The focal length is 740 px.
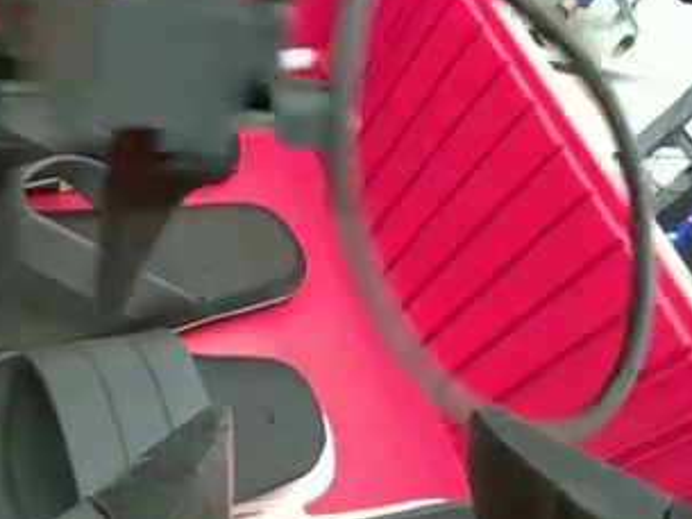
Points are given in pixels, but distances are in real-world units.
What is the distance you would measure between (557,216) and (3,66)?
313 millimetres

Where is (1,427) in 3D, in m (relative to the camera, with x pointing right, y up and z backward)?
(-0.153, -0.074, -0.308)

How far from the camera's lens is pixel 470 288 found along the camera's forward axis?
48.8 cm

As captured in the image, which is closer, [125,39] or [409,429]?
[125,39]

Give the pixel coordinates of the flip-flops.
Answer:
[73,273]

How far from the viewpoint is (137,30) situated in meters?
0.16

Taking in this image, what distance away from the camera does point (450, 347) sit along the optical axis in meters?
0.51

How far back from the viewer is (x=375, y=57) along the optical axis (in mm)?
549

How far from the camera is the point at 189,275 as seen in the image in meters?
0.47

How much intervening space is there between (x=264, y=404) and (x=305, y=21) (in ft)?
1.11

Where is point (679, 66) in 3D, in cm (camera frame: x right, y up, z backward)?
(167.5, 96.8, -394.2)

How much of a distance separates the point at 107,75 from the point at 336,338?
375mm

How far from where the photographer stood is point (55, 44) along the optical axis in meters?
0.17

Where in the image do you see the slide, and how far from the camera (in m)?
[105,443], 0.300 m

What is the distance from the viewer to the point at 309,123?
0.25 meters

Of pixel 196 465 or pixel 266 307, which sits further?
pixel 266 307

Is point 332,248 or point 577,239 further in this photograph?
point 332,248

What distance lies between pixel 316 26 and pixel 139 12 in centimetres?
46.0

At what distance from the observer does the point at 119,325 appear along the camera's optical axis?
429 mm
